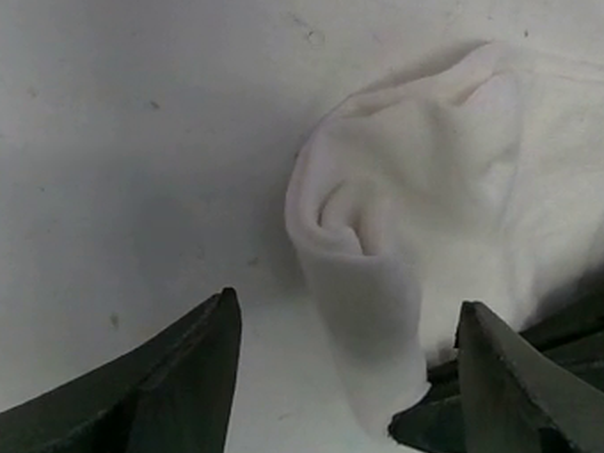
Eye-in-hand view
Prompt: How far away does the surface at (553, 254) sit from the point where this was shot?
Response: 8.4 inches.

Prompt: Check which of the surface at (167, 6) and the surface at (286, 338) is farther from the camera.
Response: Probably the surface at (286, 338).

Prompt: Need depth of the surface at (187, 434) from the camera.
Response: The camera is 4.3 inches from the surface at (187, 434).

